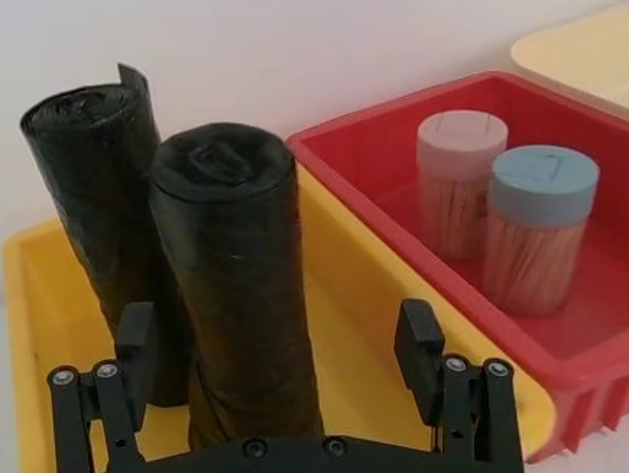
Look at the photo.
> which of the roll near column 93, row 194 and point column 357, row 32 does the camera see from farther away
Point column 357, row 32.
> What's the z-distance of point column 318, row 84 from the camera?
44cm.
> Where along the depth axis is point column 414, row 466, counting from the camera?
11cm.
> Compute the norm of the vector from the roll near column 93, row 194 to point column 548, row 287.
24cm.
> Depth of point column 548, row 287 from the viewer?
32cm.
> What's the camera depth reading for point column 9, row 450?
28cm.
